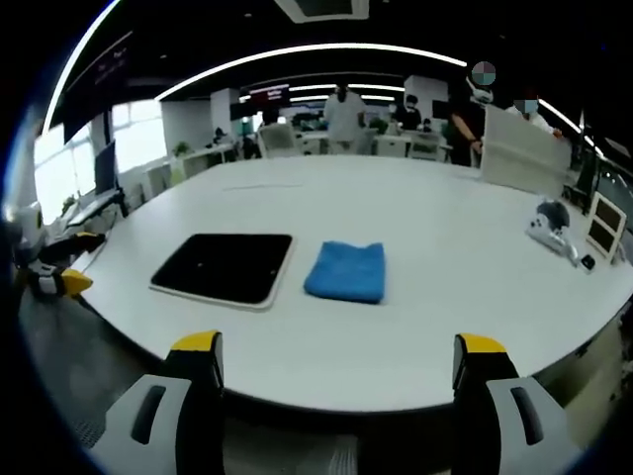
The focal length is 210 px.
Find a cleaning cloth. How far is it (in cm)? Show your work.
Position in the image: (345, 271)
Endpoints: (313, 267), (385, 274)
Size in the image = sqrt((385 - 313)**2 + (274 - 267)**2) = 72 px
Real size ~ 9.3 cm
Distance = focal length * real size / size in the image = 210 * 9.3 / 72 = 27.1 cm
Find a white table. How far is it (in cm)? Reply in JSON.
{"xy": [445, 297], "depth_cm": 22.9}
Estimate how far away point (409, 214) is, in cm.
43.3
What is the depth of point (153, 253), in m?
0.328
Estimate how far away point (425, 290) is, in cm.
24.3
